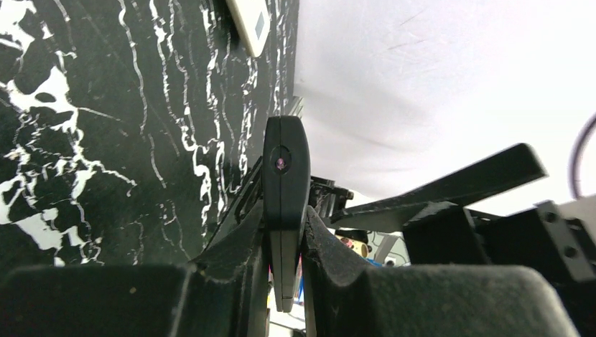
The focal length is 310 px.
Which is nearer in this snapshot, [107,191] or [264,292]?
[264,292]

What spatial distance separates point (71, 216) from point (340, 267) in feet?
0.543

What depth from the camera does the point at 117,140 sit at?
0.190 metres

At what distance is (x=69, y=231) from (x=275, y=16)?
1.243 feet

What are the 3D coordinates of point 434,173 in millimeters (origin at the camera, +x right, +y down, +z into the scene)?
(335, 13, 766)

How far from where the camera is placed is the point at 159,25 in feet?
0.673

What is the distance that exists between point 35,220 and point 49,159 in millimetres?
31

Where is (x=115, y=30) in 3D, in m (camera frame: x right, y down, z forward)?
(-0.103, -0.078, 0.171)

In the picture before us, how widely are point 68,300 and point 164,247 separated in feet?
0.880

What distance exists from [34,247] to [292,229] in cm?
14.5

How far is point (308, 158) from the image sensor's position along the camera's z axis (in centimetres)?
9.1

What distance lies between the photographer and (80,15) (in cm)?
14.8

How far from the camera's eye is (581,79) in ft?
1.845

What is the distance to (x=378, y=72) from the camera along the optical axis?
0.652 meters

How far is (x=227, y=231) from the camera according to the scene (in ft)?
1.420

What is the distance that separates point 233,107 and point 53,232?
232mm

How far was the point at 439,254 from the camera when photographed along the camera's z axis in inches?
8.35

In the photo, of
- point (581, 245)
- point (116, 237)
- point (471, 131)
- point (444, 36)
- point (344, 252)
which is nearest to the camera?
point (344, 252)

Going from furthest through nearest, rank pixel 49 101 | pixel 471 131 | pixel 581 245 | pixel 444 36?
1. pixel 471 131
2. pixel 444 36
3. pixel 581 245
4. pixel 49 101

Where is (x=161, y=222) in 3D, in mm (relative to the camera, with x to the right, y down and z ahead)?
(-117, 47, 262)

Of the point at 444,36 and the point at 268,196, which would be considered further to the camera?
the point at 444,36

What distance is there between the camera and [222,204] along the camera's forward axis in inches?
15.58

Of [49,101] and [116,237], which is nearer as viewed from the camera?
[49,101]
